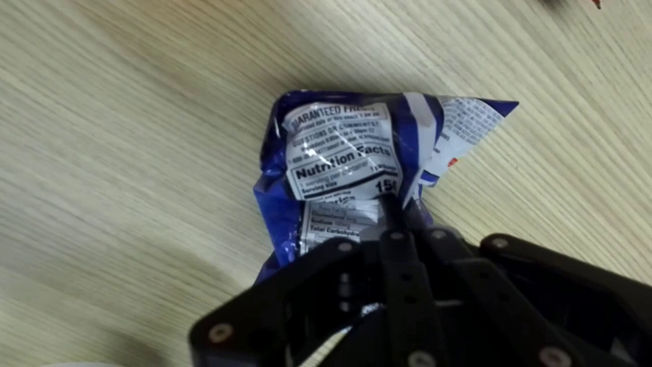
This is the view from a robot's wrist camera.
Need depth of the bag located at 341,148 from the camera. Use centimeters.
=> Depth: 15.2 cm.
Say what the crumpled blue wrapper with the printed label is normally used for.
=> It is normally used to package and protect a food product.
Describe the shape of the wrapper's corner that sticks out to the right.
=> It is roughly triangular and tapers to a point.
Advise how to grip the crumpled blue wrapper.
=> Pinch a raised fold gently.
